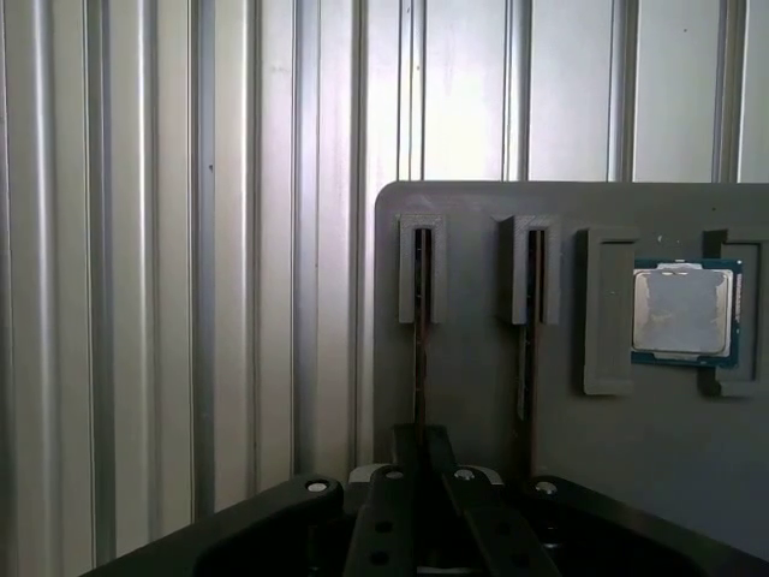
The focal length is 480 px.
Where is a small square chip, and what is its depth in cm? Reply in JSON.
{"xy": [687, 299], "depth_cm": 16.2}
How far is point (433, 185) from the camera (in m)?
0.172
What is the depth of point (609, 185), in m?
0.170
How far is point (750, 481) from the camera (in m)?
0.174
